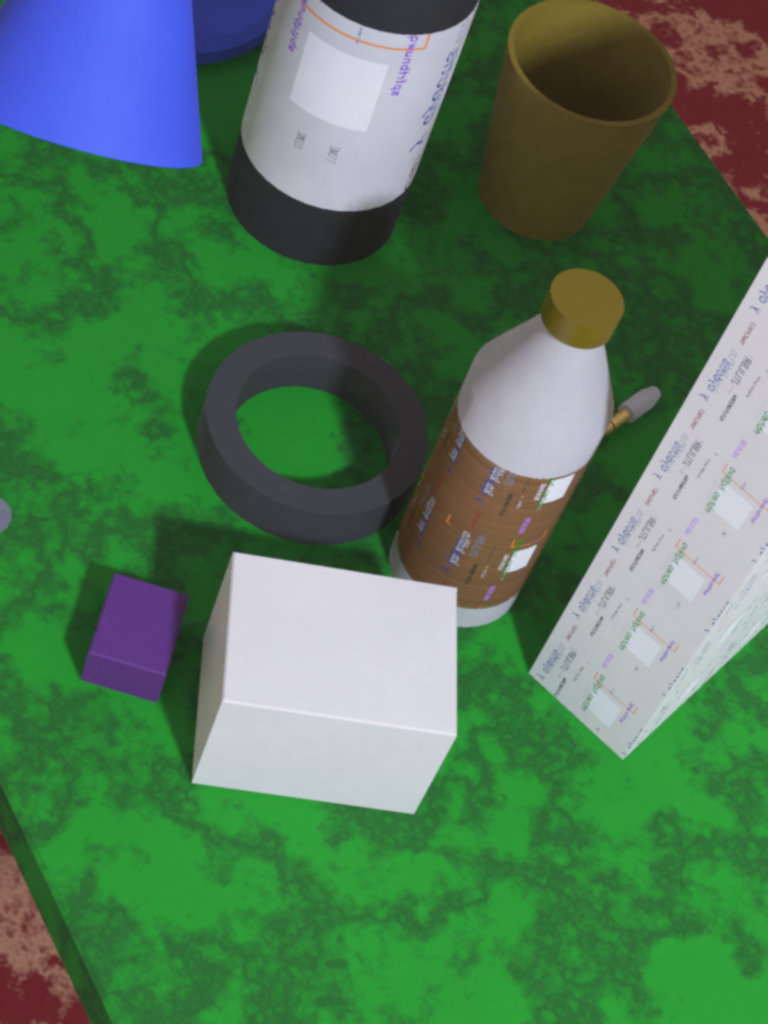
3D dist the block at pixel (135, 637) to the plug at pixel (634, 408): 29.4 centimeters
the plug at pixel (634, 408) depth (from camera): 110.4 centimeters
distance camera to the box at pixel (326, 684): 90.1 centimeters
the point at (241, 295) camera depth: 109.7 centimeters
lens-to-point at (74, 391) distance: 103.9 centimeters
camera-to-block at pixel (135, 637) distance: 94.4 centimeters
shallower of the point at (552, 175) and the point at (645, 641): the point at (645, 641)
